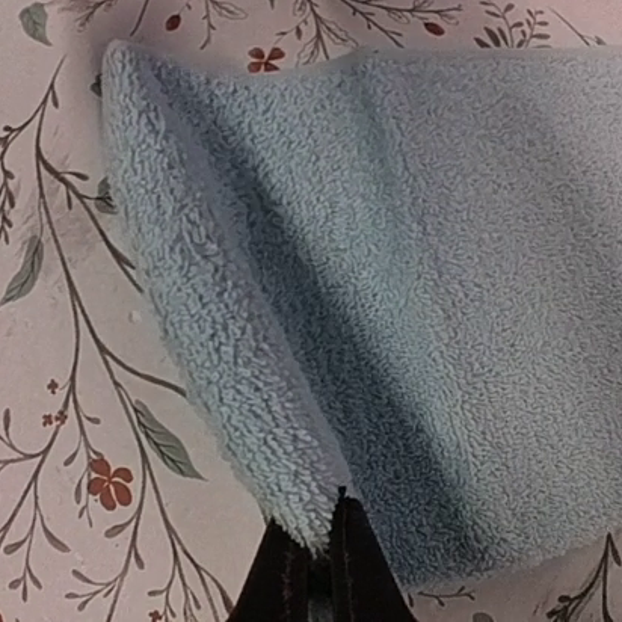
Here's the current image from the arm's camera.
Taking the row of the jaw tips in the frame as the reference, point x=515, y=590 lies below it.
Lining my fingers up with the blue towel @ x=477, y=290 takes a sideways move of 4.4 cm to the right.
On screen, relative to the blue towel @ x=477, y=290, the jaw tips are lower.
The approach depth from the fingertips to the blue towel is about 5.7 cm.
